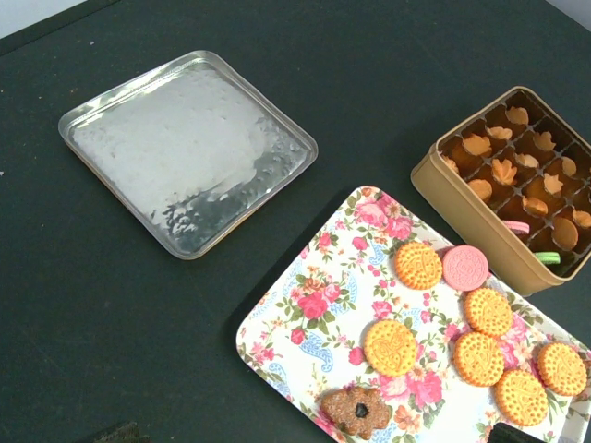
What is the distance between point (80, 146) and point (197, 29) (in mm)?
200

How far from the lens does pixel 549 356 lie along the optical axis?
1.195 ft

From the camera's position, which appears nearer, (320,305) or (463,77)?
(320,305)

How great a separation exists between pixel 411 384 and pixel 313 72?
357mm

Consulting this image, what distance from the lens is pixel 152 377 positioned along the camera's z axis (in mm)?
312

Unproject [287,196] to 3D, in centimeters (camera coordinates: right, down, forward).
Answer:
(-0.7, -2.5, 40.1)

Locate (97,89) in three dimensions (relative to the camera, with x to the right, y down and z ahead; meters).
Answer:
(-0.199, -0.133, 0.413)

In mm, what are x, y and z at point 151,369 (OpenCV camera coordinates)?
(-111, 115, 315)

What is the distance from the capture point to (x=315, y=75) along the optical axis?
47.8 centimetres

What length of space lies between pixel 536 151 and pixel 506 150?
4.7cm

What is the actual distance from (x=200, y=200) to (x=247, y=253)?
0.067 metres

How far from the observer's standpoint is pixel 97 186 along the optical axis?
369 millimetres

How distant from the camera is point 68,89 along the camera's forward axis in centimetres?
40.7

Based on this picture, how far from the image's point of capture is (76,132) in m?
0.386

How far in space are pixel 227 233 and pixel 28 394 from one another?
188 mm

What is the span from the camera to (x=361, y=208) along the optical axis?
1.339ft

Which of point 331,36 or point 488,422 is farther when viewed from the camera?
point 331,36

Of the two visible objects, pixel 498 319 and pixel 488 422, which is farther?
pixel 498 319

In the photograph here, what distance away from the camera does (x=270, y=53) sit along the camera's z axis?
1.571 feet

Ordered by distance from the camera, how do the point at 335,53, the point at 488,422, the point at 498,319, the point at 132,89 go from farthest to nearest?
the point at 335,53, the point at 132,89, the point at 498,319, the point at 488,422

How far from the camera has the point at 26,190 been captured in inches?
14.04

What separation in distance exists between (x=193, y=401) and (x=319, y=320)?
0.119m

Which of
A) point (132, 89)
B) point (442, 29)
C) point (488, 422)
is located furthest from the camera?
point (442, 29)
